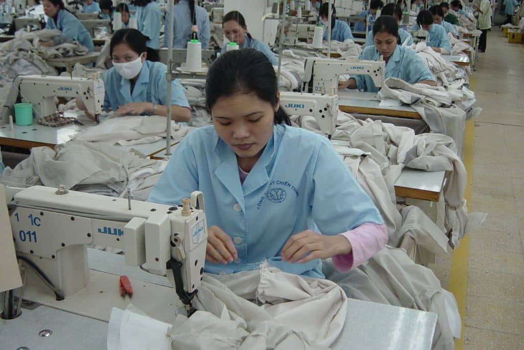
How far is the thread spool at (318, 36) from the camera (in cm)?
439.5
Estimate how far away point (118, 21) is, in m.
5.805
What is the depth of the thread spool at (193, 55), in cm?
242.4
